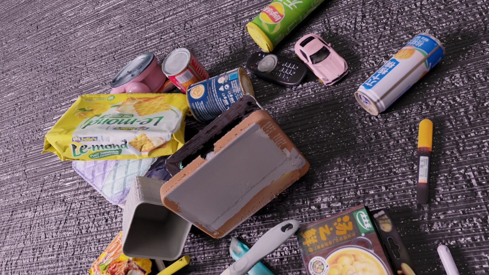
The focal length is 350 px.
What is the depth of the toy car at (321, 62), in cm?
62.9
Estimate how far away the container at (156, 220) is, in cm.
56.2
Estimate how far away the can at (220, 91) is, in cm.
65.7
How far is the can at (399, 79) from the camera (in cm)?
53.8
